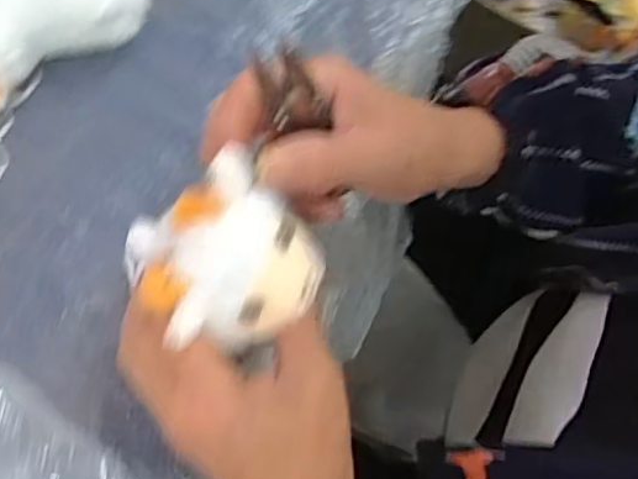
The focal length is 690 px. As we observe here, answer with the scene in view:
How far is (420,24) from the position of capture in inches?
17.27

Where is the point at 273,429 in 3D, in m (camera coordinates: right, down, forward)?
(-0.018, 0.074, 0.273)

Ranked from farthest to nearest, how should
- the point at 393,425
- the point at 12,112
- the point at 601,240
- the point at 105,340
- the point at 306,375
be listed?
the point at 393,425 → the point at 12,112 → the point at 105,340 → the point at 601,240 → the point at 306,375

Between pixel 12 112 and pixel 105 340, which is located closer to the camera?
pixel 105 340

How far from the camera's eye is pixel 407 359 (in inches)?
35.20

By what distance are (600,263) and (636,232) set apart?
2.1cm

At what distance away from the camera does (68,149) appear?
0.400m

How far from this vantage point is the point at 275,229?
26.0cm

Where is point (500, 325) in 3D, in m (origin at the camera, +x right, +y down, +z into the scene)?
(0.110, 0.052, 0.431)

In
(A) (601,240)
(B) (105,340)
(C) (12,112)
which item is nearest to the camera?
(A) (601,240)

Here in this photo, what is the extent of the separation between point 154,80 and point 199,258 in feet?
0.665

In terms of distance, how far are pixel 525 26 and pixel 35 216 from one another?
2.035ft

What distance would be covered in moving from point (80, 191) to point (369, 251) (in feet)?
0.558

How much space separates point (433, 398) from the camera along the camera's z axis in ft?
2.913

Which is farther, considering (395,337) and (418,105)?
(395,337)

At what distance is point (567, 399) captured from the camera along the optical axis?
30.8 centimetres

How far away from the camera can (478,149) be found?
0.329m

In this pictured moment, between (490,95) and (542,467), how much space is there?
0.168 meters

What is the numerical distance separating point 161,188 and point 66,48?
100 mm

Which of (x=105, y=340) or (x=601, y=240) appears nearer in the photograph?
(x=601, y=240)

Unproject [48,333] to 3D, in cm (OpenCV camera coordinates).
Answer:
(-14.3, 5.0, 35.9)

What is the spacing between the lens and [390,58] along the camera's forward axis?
0.430m

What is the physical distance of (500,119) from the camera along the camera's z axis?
0.334 metres
